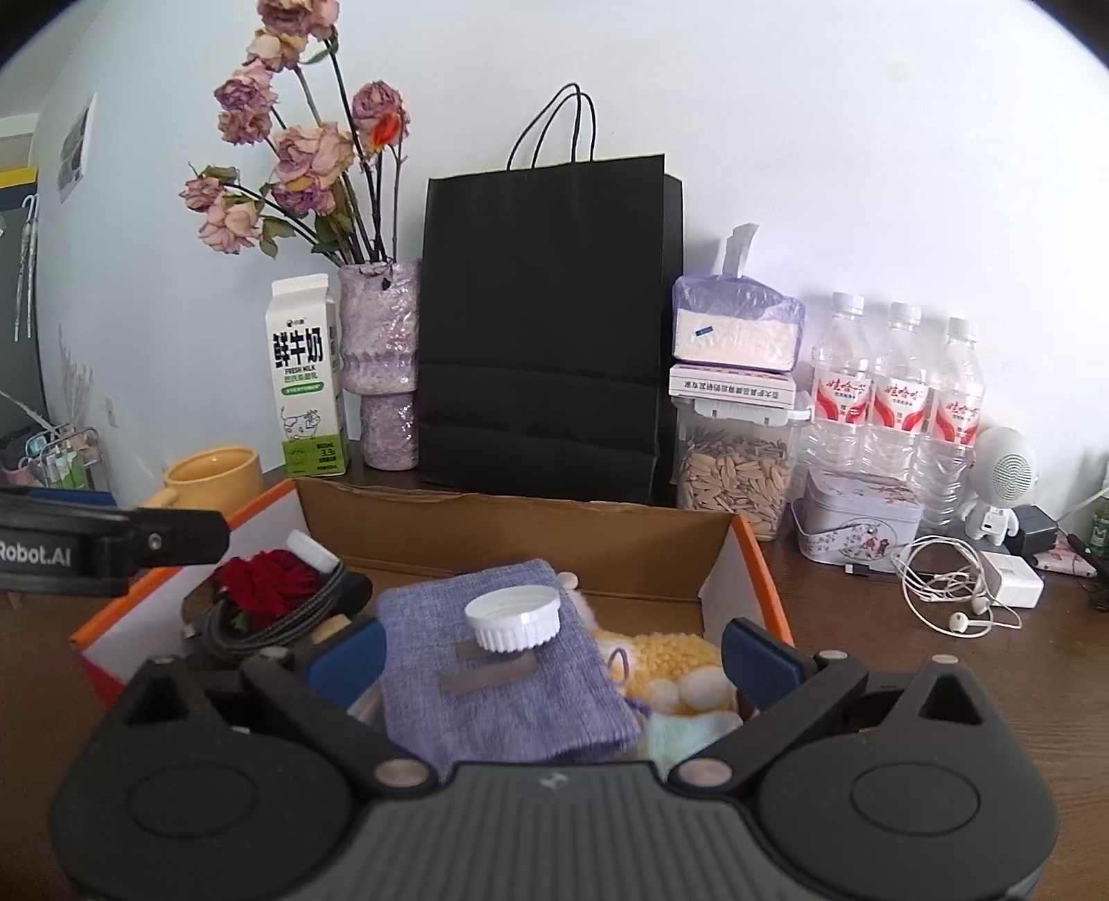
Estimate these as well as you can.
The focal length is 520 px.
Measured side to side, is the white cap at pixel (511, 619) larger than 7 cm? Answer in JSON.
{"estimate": false}
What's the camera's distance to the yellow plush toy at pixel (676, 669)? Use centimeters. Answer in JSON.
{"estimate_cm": 21.3}
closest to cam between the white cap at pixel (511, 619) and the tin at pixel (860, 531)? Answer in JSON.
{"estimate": "white cap"}
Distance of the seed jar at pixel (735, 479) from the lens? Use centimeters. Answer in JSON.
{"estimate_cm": 42.2}
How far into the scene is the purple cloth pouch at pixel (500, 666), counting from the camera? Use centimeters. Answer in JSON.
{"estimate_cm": 20.6}
